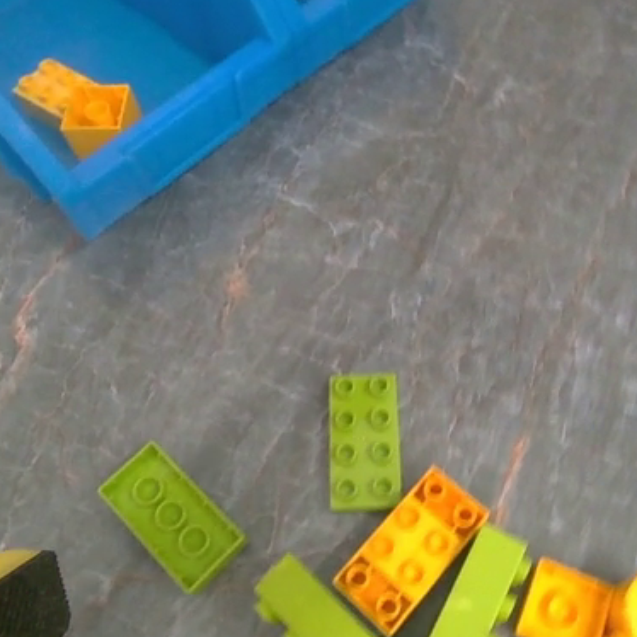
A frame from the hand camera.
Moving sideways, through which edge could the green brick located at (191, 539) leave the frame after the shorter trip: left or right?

left

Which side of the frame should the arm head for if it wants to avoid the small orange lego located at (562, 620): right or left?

left

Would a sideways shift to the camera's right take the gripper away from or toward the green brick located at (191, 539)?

away from

